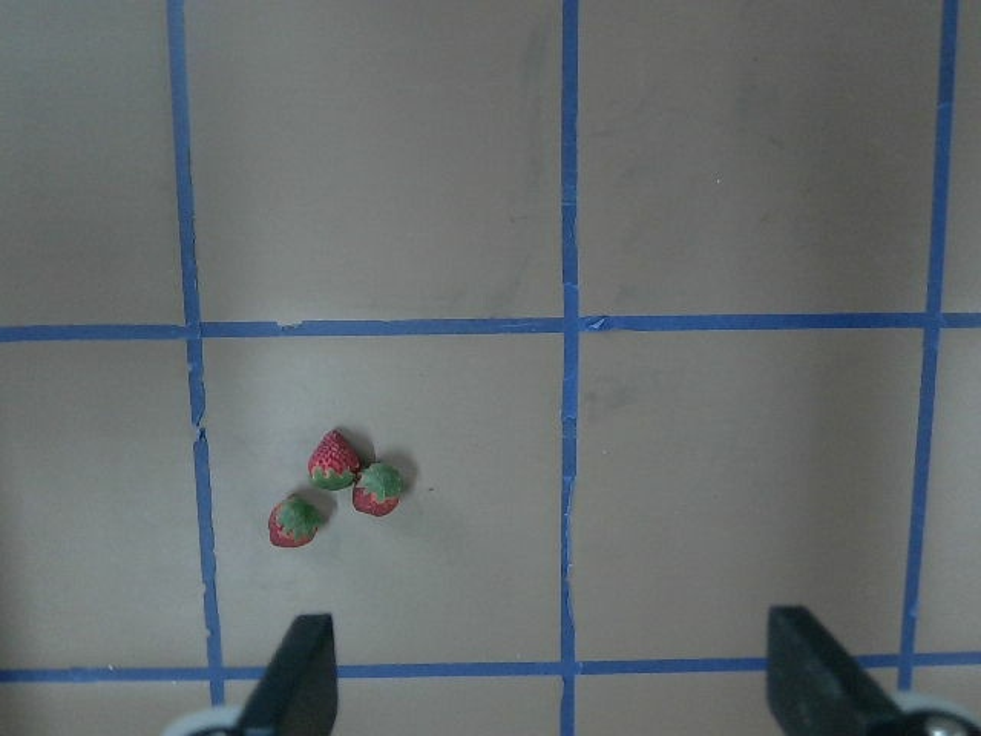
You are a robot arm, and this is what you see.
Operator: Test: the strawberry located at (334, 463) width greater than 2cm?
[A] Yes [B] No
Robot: A
